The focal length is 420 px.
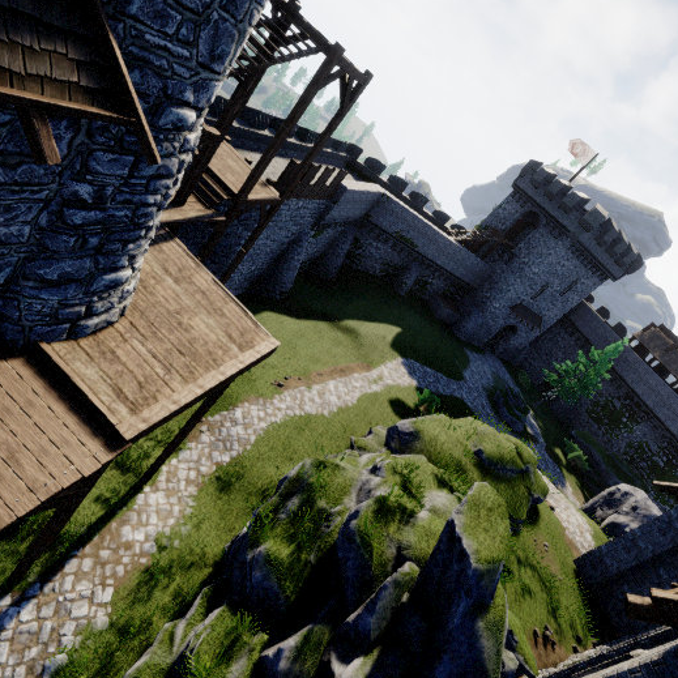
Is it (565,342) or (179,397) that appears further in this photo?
(565,342)

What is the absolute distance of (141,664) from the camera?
353 inches

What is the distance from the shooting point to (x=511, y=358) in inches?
1911

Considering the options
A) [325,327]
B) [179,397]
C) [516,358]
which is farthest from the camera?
[516,358]

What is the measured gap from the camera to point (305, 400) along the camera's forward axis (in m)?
20.1

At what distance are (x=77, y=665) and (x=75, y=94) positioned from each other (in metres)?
11.2

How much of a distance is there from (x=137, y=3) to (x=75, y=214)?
9.94 ft

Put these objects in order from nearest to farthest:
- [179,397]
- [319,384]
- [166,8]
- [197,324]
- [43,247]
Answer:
[166,8], [43,247], [179,397], [197,324], [319,384]

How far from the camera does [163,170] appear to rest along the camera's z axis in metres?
6.84

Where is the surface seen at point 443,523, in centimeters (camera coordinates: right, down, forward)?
(284, 490, 1139)

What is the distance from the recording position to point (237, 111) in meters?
11.8

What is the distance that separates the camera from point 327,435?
19.3 metres

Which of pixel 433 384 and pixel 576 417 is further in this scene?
pixel 576 417

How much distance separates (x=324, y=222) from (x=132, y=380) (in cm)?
2141

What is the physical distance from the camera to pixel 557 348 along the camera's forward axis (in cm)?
4933

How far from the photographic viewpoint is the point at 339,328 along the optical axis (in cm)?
2990

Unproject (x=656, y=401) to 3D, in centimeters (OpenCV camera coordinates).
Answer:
(3116, 605, 3982)

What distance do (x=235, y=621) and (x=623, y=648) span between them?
8.12 meters

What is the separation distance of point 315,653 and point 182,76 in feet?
35.0

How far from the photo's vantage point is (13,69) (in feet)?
12.5

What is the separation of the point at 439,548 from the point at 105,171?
9.38m

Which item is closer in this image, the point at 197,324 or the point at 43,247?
the point at 43,247

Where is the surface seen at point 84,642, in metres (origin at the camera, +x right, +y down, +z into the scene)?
(-5.58, 6.63, 9.91)
